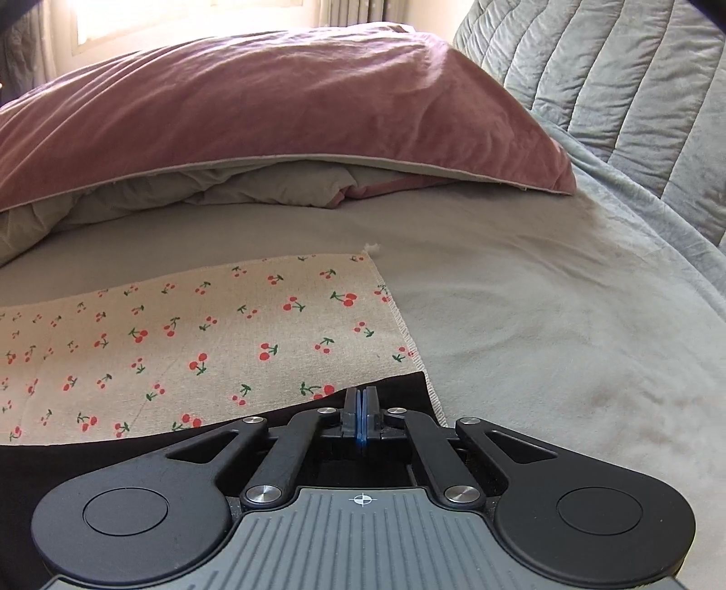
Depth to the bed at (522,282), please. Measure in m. 0.264
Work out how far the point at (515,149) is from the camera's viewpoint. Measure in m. 0.364
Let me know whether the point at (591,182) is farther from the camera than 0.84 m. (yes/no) No
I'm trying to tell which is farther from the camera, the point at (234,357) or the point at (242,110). point at (242,110)
